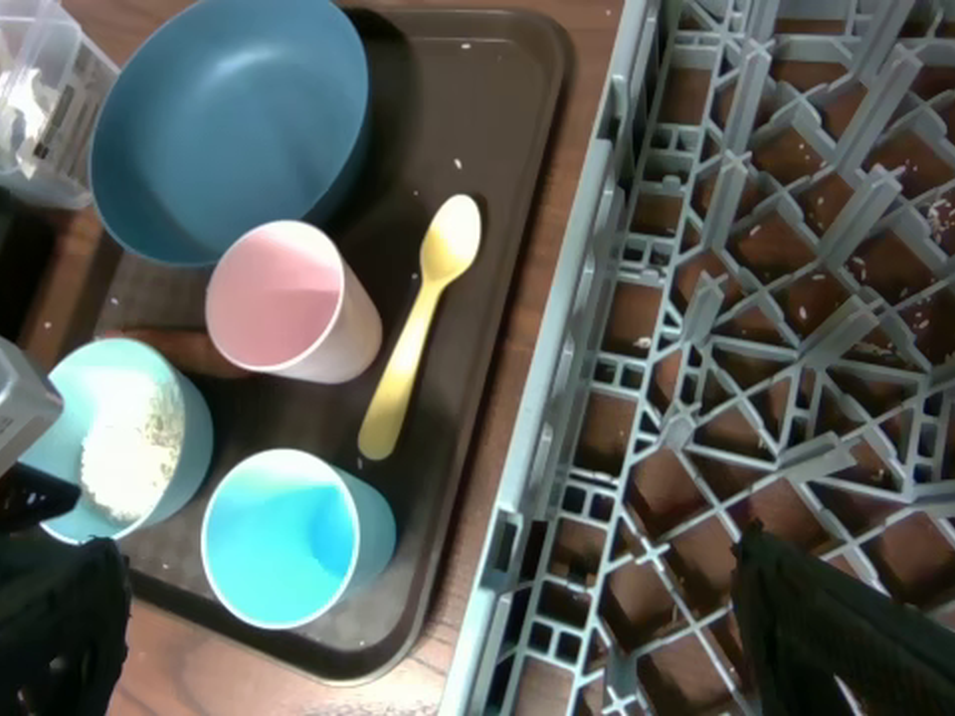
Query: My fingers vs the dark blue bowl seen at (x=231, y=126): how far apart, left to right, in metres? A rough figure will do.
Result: Approximately 0.14 metres to the left.
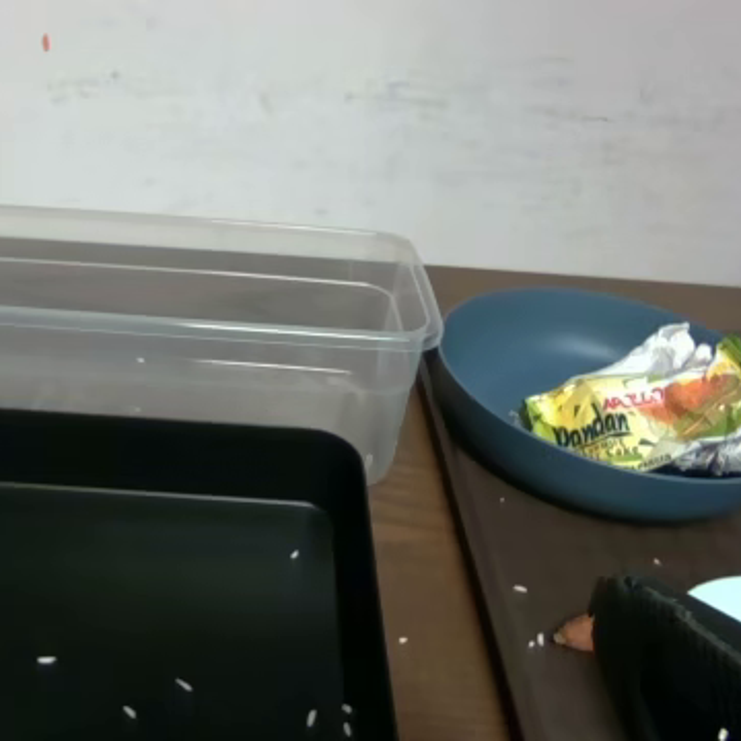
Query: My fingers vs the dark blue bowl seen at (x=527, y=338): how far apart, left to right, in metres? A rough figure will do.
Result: Approximately 0.17 metres to the right.
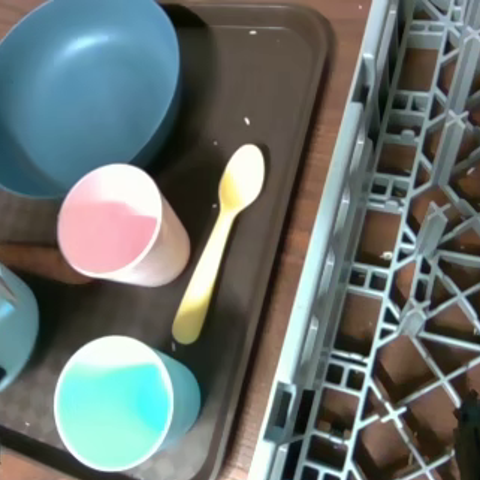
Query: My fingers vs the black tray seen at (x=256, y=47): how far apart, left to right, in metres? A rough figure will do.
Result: Approximately 0.03 metres to the right.
